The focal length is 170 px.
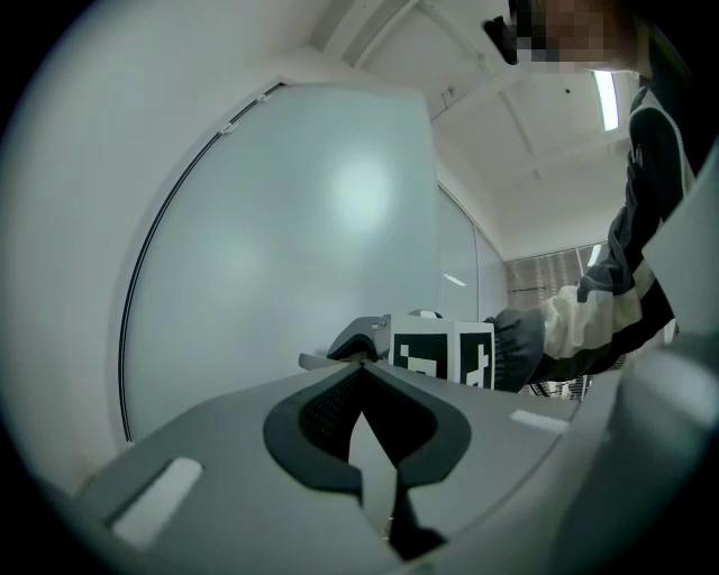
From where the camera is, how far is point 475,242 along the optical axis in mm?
1520

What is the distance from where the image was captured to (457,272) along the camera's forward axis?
3.949 feet

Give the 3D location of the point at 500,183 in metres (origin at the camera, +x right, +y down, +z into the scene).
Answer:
(2.417, -1.750, 2.168)

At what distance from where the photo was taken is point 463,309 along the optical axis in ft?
3.942

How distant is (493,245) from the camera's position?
6.174 feet

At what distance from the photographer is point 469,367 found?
0.301 feet

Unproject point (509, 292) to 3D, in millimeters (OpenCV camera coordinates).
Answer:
(2266, 119, 2090)

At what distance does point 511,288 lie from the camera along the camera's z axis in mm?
2116

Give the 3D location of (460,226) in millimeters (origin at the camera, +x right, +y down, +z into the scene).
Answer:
(890, -524, 1345)

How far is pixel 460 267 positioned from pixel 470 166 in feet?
6.458

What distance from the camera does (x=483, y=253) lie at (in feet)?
5.288

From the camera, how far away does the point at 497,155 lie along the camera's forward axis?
171.8cm

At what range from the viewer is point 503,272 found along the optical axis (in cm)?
206.6
